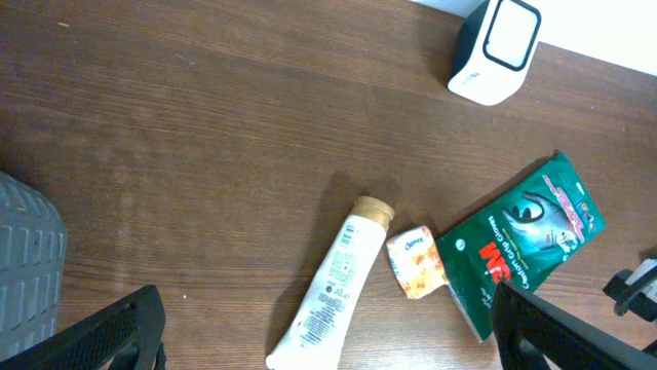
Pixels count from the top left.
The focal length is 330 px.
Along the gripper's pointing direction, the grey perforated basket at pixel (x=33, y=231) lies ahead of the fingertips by 115 mm.
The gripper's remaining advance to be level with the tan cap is 251 mm.
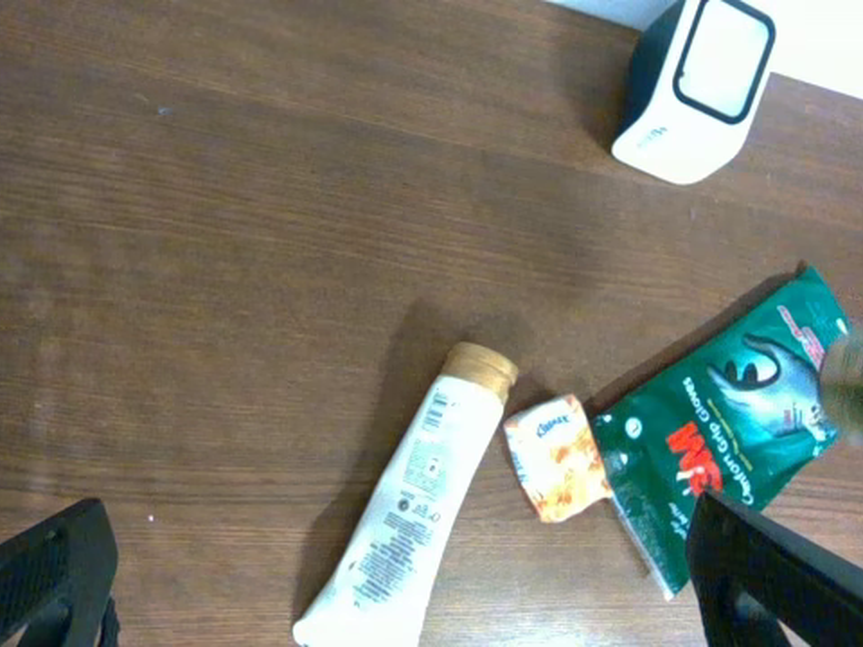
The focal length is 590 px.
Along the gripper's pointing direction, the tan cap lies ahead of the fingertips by 251 mm.
